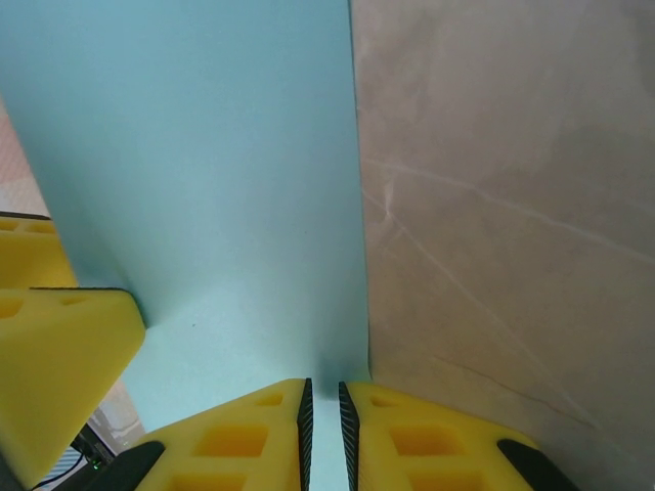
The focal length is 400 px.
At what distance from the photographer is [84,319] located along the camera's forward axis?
0.089m

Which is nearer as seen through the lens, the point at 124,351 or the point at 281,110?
the point at 281,110

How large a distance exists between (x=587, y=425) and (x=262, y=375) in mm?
72

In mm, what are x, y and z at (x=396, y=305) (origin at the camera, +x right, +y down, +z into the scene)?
(13, 10, 71)

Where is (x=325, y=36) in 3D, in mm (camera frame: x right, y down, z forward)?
(0, -30, 56)

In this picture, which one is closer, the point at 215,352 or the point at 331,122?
the point at 331,122

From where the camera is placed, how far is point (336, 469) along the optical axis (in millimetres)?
106

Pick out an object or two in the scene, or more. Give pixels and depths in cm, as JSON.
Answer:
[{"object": "paper", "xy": [206, 154], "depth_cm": 7.8}]

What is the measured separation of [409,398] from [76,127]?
0.093 metres

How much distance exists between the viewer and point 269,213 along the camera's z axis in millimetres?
77

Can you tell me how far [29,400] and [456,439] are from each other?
0.263 feet

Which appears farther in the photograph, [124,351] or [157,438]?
[124,351]

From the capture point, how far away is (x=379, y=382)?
0.083 metres

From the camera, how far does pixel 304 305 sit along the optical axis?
8.4 centimetres

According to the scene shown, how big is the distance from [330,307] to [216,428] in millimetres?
30

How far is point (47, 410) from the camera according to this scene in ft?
0.266

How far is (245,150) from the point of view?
0.239ft

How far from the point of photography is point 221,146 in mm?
76
